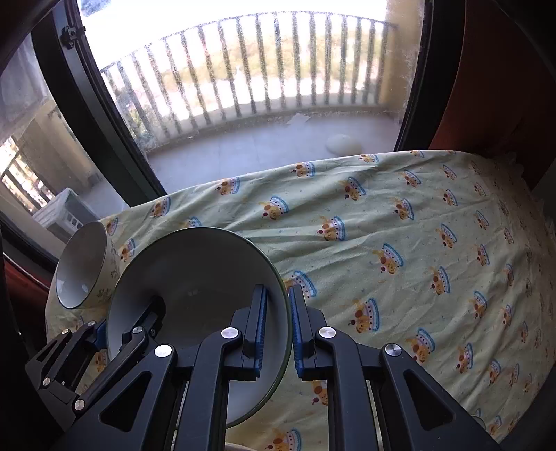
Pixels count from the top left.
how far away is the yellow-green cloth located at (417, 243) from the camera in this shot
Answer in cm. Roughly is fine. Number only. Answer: 24
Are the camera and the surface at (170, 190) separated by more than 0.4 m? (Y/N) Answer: Y
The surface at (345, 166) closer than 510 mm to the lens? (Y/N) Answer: Y
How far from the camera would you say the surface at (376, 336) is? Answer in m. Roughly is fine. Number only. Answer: 0.19
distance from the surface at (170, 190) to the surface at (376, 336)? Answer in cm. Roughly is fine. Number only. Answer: 61
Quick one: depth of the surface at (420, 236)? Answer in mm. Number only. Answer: 246
